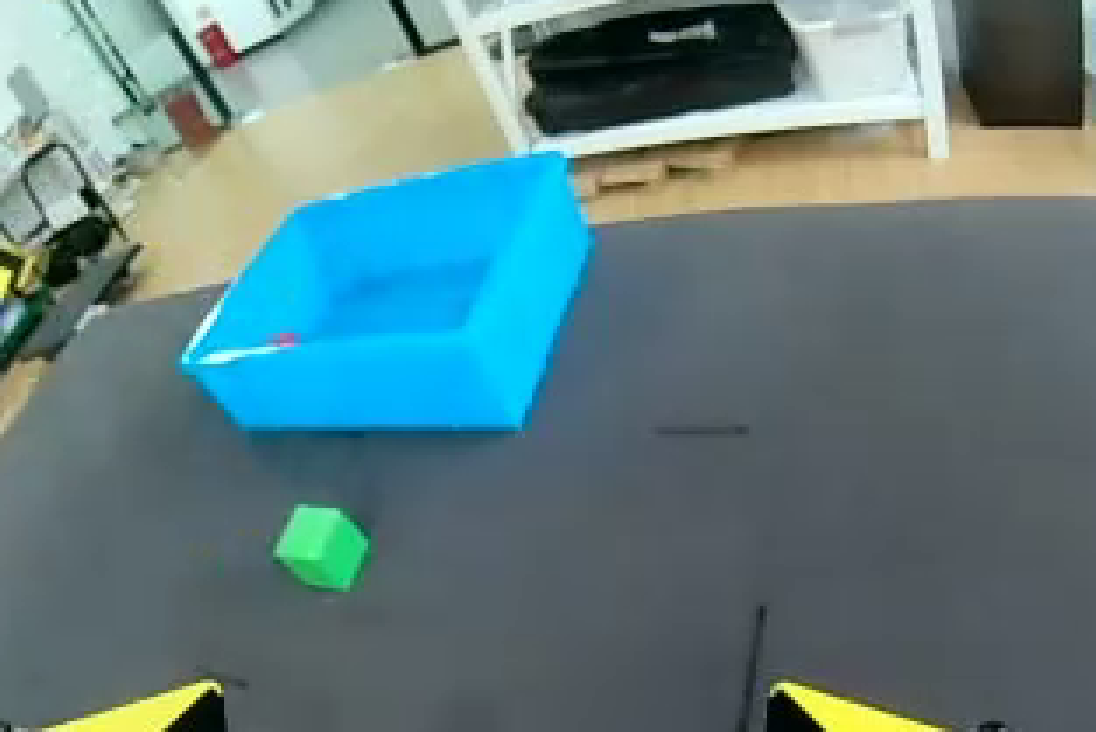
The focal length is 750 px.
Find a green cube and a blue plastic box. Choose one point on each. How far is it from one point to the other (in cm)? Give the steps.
Green cube: at (323, 544), depth: about 35.1 cm
Blue plastic box: at (400, 306), depth: about 51.0 cm
Offset across the image: about 14.6 cm
Depth offset = 51.0 - 35.1 = 15.9 cm
Straight-line distance = sqrt(offset across the image^2 + depth offset^2) = sqrt(14.6^2 + 15.9^2) = 21.6 cm
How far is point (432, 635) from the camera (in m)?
0.328
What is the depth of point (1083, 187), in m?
1.253
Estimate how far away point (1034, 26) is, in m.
1.248
